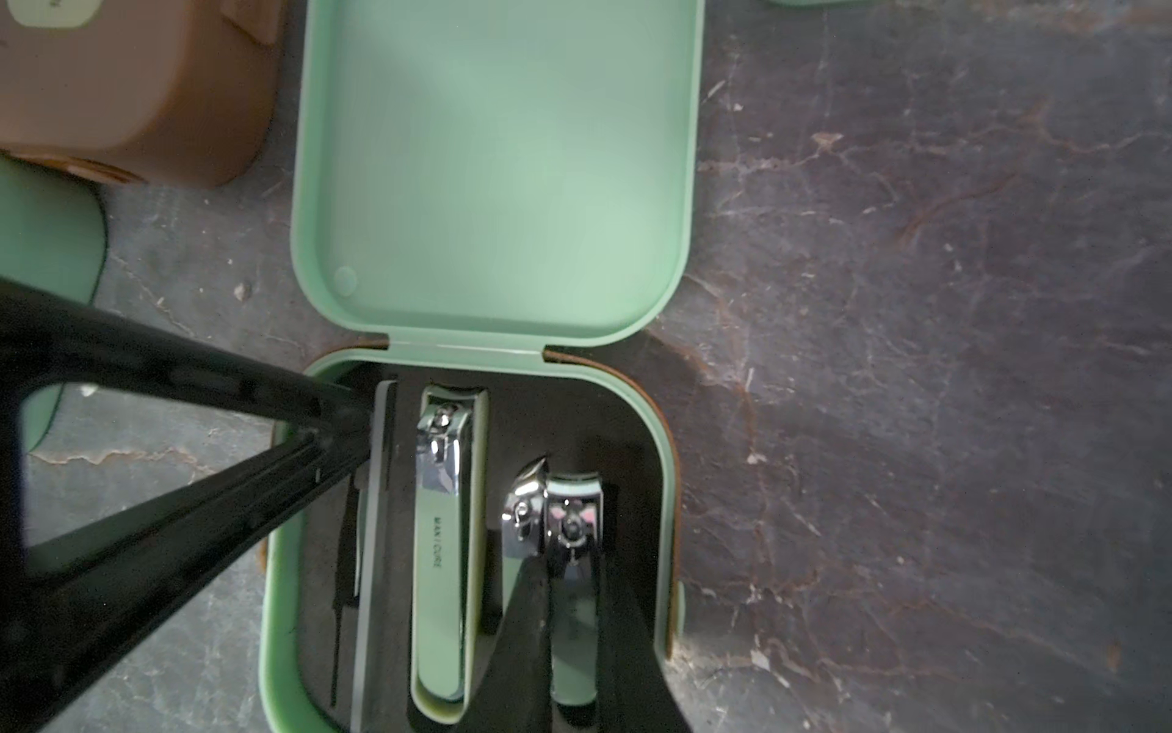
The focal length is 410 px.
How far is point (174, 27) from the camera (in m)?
0.115
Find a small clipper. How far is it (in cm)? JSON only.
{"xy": [445, 423], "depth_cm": 10.4}
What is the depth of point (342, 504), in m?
0.112
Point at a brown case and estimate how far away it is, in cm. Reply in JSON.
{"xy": [136, 95], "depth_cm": 11.6}
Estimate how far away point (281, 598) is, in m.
0.114
